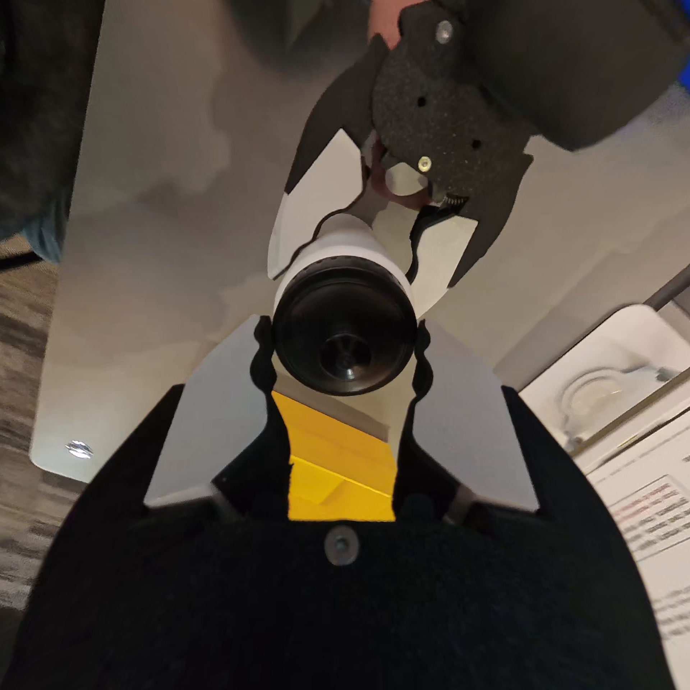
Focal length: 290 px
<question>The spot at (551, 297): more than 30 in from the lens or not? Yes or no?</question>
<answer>No.</answer>
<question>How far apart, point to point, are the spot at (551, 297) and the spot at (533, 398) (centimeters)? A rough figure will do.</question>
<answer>Around 15 cm.</answer>
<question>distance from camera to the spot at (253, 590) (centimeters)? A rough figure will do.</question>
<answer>Around 4 cm.</answer>
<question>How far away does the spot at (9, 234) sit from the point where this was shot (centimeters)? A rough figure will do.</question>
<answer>Around 35 cm.</answer>
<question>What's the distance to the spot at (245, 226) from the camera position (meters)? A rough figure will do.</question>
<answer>Around 0.29 m.</answer>
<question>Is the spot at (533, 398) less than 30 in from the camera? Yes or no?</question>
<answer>Yes.</answer>
